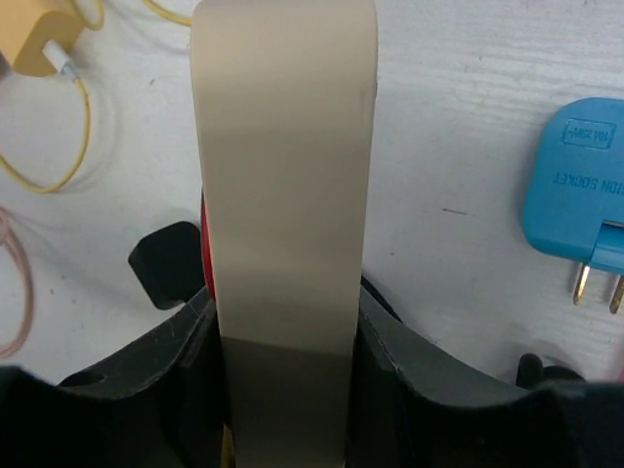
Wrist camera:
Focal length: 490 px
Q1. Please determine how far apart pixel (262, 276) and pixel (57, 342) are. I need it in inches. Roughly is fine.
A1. 11 inches.

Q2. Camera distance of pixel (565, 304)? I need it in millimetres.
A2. 190 millimetres.

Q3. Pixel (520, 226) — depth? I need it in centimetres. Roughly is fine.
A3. 19 centimetres.

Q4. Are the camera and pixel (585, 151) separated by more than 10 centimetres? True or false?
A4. True.

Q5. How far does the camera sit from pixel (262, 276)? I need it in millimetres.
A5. 88 millimetres.

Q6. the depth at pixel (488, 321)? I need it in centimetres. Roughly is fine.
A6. 20 centimetres.

